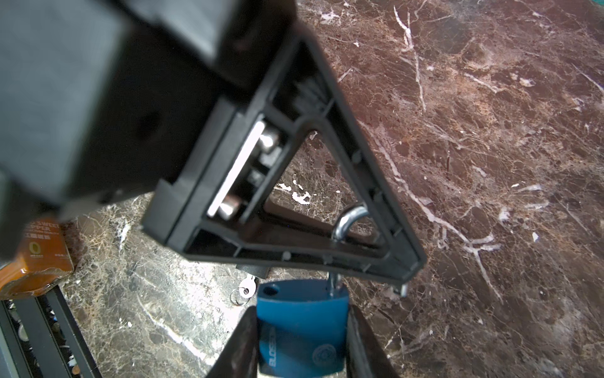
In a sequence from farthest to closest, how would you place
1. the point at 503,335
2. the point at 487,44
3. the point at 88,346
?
the point at 487,44 > the point at 88,346 > the point at 503,335

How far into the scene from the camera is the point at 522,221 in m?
0.21

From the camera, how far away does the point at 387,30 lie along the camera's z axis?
29.5cm

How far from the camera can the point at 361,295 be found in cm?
20.2

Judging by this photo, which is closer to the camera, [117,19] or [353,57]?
[117,19]

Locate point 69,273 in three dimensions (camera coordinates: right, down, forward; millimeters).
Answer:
(-246, 77, 225)

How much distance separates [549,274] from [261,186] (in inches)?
11.28

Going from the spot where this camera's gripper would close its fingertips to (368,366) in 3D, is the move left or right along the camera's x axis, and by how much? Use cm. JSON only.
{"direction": "right", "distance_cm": 2.0}

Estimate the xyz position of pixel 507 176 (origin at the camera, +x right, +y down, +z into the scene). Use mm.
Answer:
(221, -20, 224)

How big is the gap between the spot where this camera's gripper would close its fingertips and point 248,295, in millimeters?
127

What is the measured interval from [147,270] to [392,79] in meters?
0.36

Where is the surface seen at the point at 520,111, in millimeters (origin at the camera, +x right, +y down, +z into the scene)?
(256, -92, 244)

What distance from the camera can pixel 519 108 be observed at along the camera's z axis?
9.67 inches

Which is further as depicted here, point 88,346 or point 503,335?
point 88,346

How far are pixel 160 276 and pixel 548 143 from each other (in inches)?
17.34

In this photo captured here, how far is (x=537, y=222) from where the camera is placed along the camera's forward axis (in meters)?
0.21

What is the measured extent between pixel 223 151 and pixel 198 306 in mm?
212

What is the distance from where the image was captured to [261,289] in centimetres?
8.6

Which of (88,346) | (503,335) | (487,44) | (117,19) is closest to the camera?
(117,19)

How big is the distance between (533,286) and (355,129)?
26.0 cm

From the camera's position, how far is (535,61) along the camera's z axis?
0.26 metres

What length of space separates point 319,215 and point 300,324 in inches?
5.91

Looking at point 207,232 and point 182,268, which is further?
point 182,268

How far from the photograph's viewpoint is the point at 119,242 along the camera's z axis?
0.24m

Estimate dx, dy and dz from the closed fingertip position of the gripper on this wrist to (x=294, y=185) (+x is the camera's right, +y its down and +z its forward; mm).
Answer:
(-5, -62, 146)

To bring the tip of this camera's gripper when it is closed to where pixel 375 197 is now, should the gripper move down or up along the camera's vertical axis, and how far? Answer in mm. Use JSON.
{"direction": "up", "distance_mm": 50}

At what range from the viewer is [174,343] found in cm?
20.4
